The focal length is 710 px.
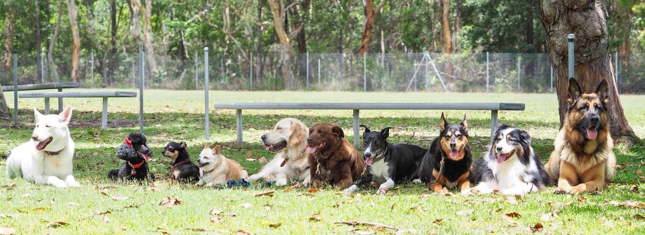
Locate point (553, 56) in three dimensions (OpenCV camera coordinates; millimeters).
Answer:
(3430, -914, 10586)

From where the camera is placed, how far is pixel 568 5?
10.2 meters

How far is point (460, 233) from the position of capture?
204 inches

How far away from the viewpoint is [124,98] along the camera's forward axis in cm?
2695

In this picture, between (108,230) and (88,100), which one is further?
(88,100)

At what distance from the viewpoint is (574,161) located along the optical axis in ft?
23.8

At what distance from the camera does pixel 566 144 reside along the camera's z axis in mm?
7336

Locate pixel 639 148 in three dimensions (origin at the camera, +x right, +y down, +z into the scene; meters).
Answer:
(4.79, 0.48, 10.78)

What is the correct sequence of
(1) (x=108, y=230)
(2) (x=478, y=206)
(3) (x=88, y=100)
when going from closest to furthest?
(1) (x=108, y=230)
(2) (x=478, y=206)
(3) (x=88, y=100)

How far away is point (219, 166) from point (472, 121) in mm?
9615

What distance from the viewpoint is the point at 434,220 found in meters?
5.66

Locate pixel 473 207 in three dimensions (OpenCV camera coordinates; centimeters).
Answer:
(132, 79, 623)

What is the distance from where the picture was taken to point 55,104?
2334cm

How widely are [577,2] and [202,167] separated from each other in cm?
585

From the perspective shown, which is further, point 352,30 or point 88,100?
point 352,30

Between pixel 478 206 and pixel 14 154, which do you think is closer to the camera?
pixel 478 206

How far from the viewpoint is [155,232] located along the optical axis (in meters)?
5.22

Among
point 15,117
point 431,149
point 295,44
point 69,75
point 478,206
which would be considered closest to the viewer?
point 478,206

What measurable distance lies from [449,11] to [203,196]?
37594mm

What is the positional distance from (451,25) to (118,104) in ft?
105

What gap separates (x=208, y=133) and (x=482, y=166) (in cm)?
683

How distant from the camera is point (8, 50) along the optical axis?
50.8 meters

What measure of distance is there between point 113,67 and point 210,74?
663 cm
